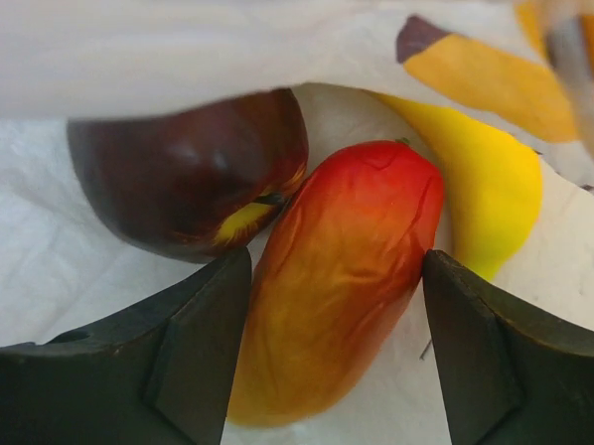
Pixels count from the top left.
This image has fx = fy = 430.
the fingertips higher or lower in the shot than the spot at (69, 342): higher
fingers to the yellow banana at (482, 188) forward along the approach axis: 2.4 cm
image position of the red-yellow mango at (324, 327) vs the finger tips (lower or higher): lower
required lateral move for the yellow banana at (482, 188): right
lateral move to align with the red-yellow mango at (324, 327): left 0.3 cm
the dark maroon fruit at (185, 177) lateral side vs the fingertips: left
